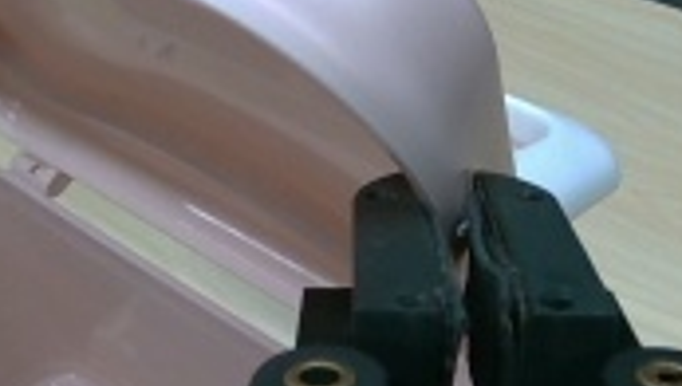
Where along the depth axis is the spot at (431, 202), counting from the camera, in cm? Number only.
9.9
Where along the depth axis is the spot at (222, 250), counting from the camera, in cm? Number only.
24.1
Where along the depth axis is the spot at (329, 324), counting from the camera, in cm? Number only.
8.7
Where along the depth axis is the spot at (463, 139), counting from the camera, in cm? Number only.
10.5
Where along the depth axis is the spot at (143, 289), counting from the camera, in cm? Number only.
27.5
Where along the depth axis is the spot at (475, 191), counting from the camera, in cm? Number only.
10.5
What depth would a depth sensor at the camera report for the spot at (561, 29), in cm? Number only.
53.8
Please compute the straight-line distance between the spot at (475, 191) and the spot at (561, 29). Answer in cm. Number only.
46.2
